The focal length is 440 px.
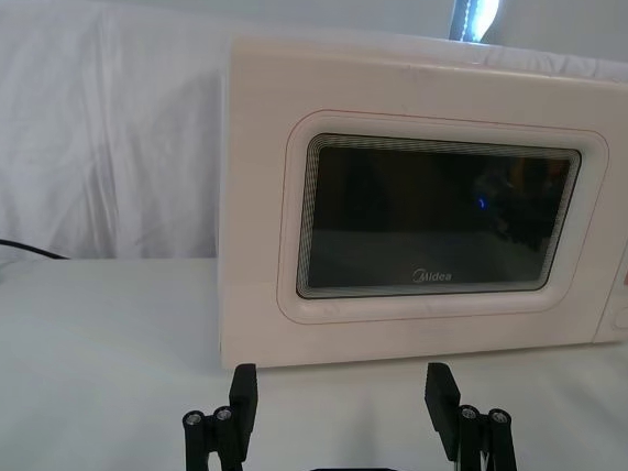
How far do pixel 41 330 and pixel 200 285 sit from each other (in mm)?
159

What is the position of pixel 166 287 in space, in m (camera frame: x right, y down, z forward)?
(-0.163, 0.058, 0.483)

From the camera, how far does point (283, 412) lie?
12.31 inches

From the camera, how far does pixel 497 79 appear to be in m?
0.297

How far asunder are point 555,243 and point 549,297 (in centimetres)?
5.1

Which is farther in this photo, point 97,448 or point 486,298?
point 486,298

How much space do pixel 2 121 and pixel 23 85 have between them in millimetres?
52

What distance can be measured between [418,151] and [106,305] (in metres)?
0.337

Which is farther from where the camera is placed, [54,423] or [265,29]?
[265,29]

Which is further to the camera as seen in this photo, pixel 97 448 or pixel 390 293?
pixel 390 293

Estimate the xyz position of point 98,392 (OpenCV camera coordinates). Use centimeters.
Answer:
(-15.8, 11.5, 31.9)

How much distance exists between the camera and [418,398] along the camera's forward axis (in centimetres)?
33.8

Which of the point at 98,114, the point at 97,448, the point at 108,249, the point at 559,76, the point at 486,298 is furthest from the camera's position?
the point at 108,249

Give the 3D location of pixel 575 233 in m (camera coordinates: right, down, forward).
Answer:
(0.223, -0.001, 0.367)

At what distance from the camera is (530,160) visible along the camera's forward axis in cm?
33.3

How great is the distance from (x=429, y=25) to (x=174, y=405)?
81.9 centimetres

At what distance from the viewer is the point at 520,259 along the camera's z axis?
1.216 ft

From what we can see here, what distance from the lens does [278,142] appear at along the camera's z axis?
0.277 metres

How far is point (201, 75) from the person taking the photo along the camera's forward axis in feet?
1.827

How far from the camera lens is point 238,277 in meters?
0.305

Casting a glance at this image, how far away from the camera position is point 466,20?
84.6cm

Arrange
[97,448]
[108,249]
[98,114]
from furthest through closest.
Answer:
1. [108,249]
2. [98,114]
3. [97,448]

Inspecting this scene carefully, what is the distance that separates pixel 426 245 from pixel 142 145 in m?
0.405
